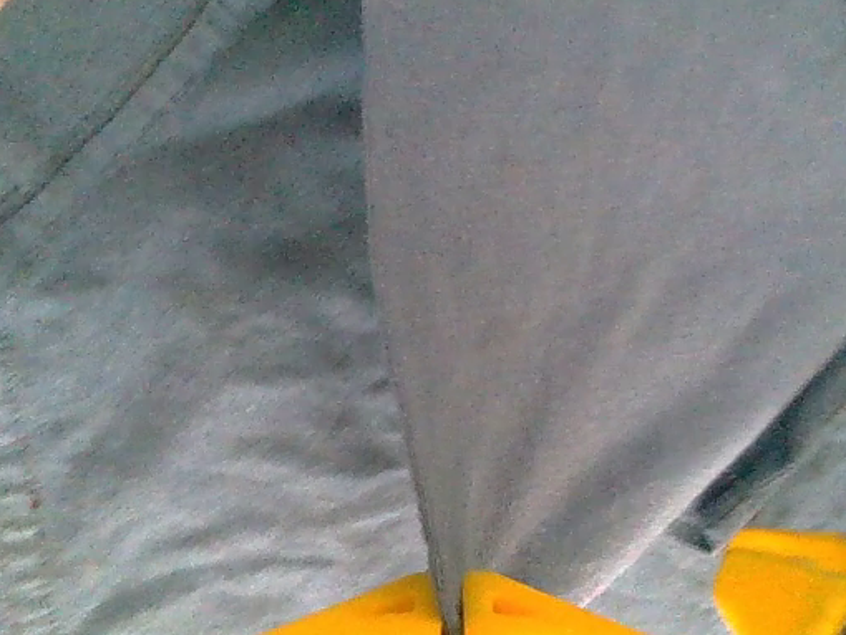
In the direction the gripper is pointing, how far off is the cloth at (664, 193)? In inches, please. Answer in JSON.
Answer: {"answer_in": 3.7}
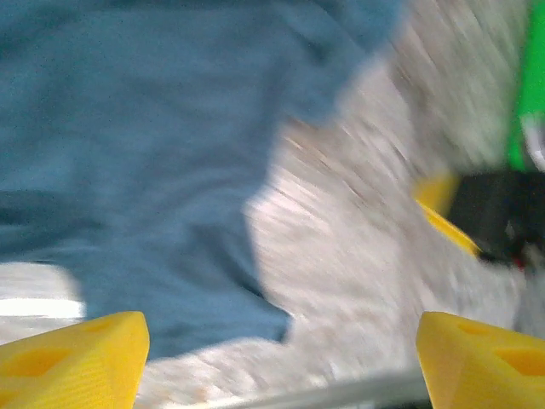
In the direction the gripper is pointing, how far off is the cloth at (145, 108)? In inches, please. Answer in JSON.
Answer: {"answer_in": 7.1}
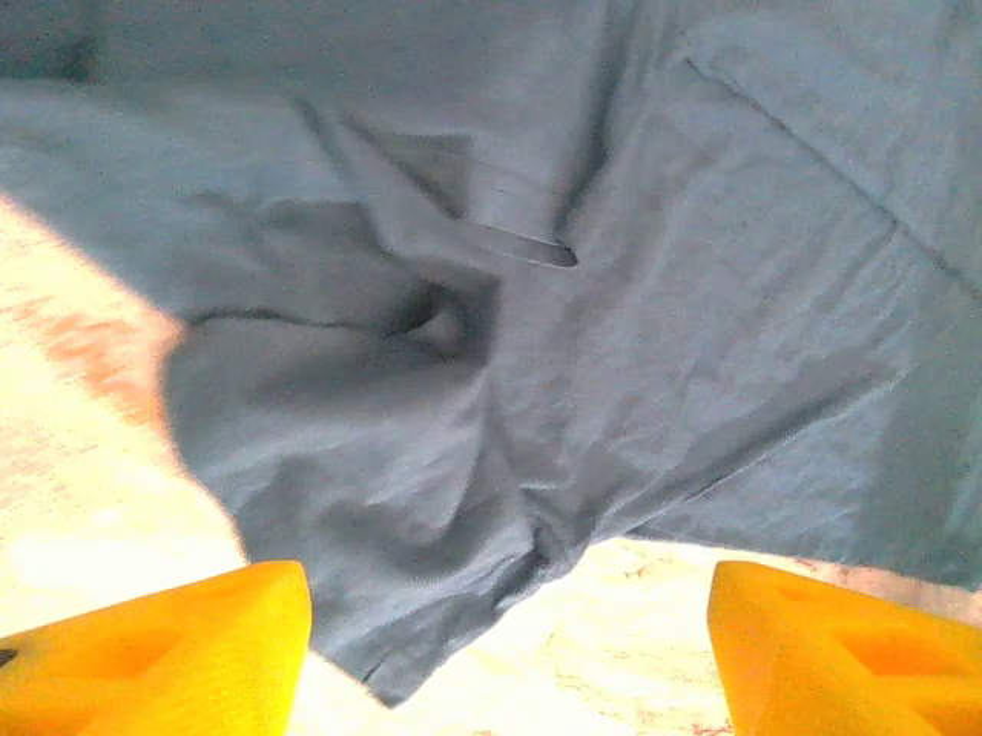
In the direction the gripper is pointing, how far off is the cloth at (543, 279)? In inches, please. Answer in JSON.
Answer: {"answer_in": 6.1}
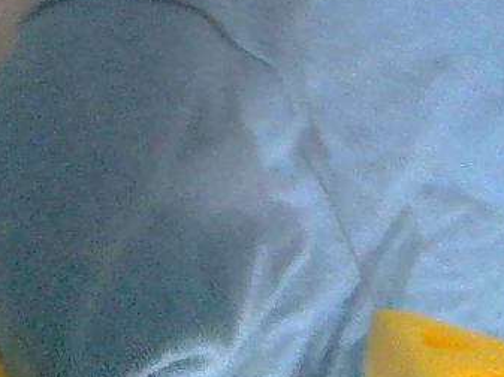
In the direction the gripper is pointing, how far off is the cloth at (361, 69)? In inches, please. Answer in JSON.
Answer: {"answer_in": 2.9}
